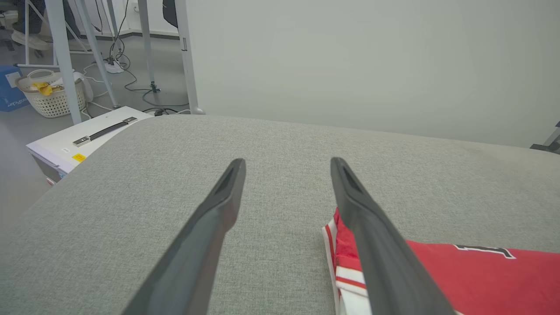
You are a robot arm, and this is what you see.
Prompt: how far away is the laundry basket at (55, 96) from the camera in this shot
Response: Roughly 88.1 cm from the viewpoint.

Prompt: What is the direct line distance between pixel (496, 209) and the laundry basket at (55, 96)?
Response: They're about 144.1 cm apart.

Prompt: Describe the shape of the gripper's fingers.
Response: They are long and slender, narrowing toward rounded tips.

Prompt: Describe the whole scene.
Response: A gripper reaches over a grey fabric-like surface, with a piece of red and white fabric lying at the lower right. A plain pale panel stands behind the surface. In the background at the upper left are a basket, a blue box, metal legs and loose cables on a grey floor.

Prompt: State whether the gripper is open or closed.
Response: It is open.

